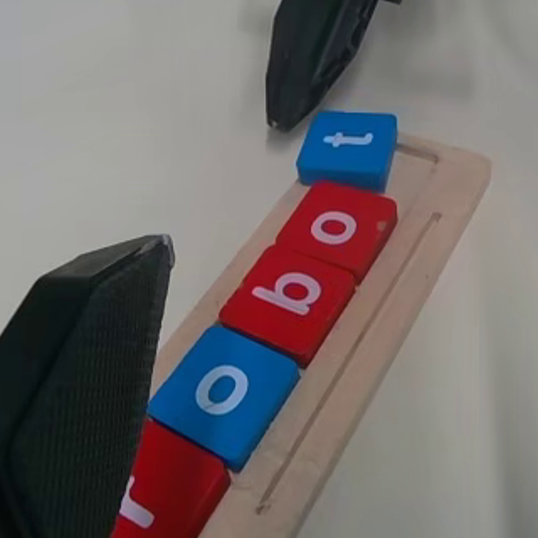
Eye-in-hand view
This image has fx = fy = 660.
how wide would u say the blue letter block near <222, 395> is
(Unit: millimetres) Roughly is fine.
Approx. 32 mm.
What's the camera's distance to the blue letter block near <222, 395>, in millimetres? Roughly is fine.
Approx. 185 mm.
